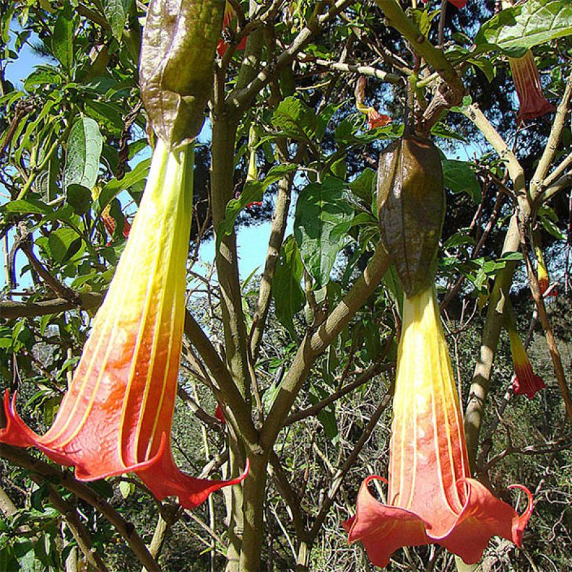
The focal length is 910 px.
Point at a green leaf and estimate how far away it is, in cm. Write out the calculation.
Pixel: (320, 226)
Endpoints: (316, 284), (326, 177)
Size in pixels = sqrt((326 - 316)^2 + (284 - 177)^2) = 107 px
Real size ≈ 6.7 cm
Depth = focal length * real size / size in pixels = 910 * 6.7 / 107 = 57.0 cm
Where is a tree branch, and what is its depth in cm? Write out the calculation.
Pixel: (321, 343)
Endpoints: (260, 443), (384, 250)
Size in pixels = sqrt((384 - 260)^2 + (443 - 250)^2) = 229 px
Real size ≈ 15.8 cm
Depth = focal length * real size / size in pixels = 910 * 15.8 / 229 = 62.8 cm
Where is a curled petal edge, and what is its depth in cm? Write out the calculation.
Pixel: (416, 529)
Endpoints: (344, 528), (529, 518)
Size in pixels = sqrt((529 - 344)^2 + (528 - 518)^2) = 185 px
Real size ≈ 9.2 cm
Depth = focal length * real size / size in pixels = 910 * 9.2 / 185 = 45.3 cm
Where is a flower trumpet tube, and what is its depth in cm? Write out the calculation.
Pixel: (430, 457)
Endpoints: (421, 290), (438, 543)
Size in pixels = sqrt((438 - 421)^2 + (543 - 290)^2) = 254 px
Real size ≈ 13.3 cm
Depth = focal length * real size / size in pixels = 910 * 13.3 / 254 = 47.6 cm
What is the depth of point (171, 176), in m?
0.479
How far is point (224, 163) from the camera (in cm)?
76.4
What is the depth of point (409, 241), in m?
0.500
